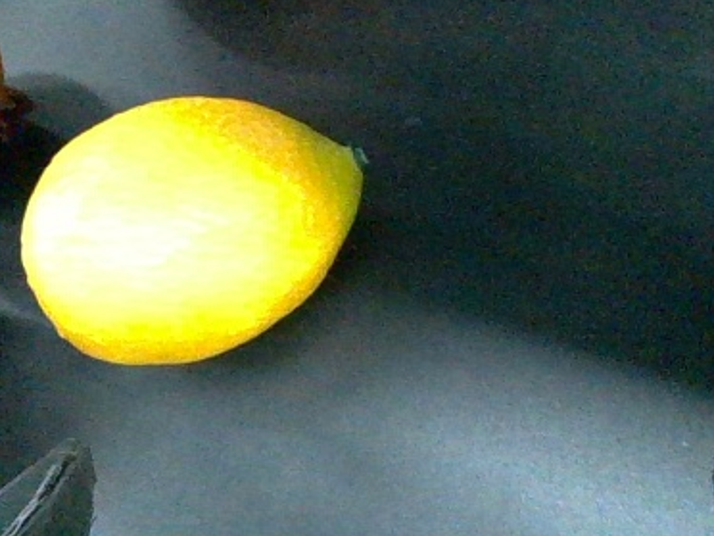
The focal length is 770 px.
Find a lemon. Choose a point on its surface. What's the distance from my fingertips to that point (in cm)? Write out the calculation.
Where the fingertips would meet: pixel (395, 471), depth ≈ 10.0 cm
Lemon: pixel (189, 221), depth ≈ 16.7 cm
Ahead = object depth - fingertip depth = 16.7 - 10.0 = 6.7 cm
Right of the fingertips ≈ -4.0 cm
Down from the fingertips ≈ -4.0 cm
Straight-line distance = √(ahead² + right² + down²) = √(6.7² + (-4.0)² + (-4.0)²) = 8.8 cm
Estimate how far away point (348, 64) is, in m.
0.237
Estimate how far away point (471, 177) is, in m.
0.213
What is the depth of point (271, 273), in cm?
17.7
